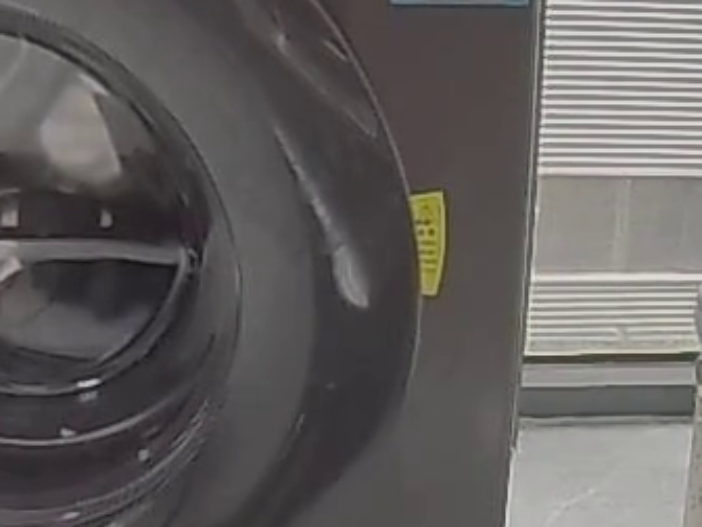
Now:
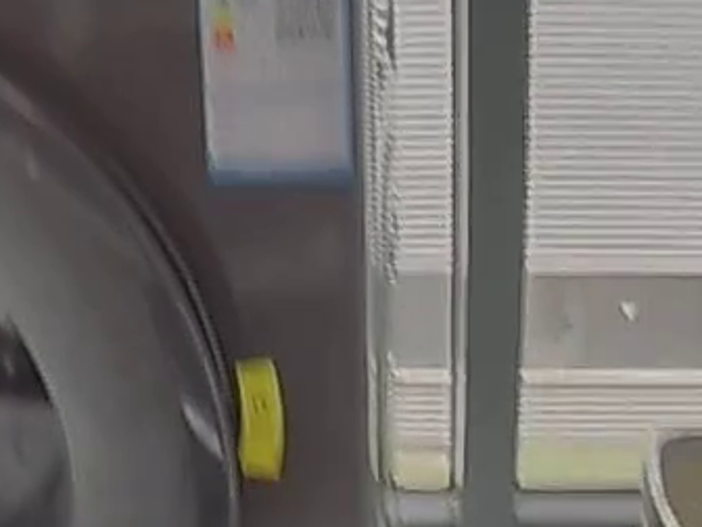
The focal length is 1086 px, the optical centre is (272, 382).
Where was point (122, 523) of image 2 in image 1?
[271, 355]
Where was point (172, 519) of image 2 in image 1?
[323, 348]
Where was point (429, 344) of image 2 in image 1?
hidden
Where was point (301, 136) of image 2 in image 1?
out of view
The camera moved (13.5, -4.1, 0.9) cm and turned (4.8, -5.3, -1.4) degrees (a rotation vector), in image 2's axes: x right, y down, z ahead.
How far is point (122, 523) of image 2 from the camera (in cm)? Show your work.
Match in image 1: (271, 355)
Lens distortion: small
Corrected for the turn = (271, 355) rotated by (-4.8, 5.3, 1.4) degrees = (371, 447)
Shift in x = 371 - 122 = 249 px
Pixels from centre = 371 - 272 = 99 px
Depth = (focal length * move right - pixels from centre * move ahead) / shift = (1086 * 13.5 - 99 * 0.9) / 249 = (14661 - 89.1) / 249 = 14571.9 / 249 = 58.5 cm
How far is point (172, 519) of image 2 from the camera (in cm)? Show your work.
Match in image 1: (323, 348)
Lens distortion: small
Corrected for the turn = (323, 348) rotated by (-4.8, 5.3, 1.4) degrees = (424, 442)
Shift in x = 424 - 172 = 252 px
Pixels from centre = 424 - 272 = 152 px
Depth = (focal length * move right - pixels from centre * move ahead) / shift = (1086 * 13.5 - 152 * 0.9) / 252 = (14661 - 136.8) / 252 = 14524.2 / 252 = 57.6 cm
